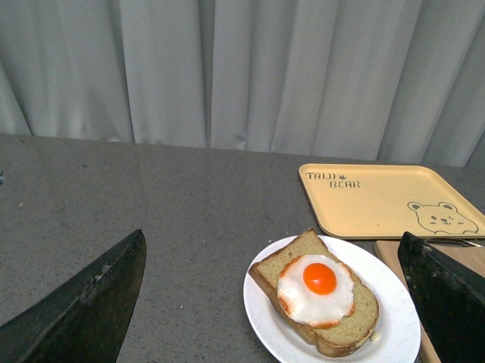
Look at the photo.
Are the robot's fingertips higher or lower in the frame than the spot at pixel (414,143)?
lower

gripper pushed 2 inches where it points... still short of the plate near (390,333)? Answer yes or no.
yes

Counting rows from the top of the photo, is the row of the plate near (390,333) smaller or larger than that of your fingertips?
larger

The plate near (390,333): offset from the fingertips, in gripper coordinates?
6.1 inches to the right, then 9.6 inches down, then 5.1 inches forward

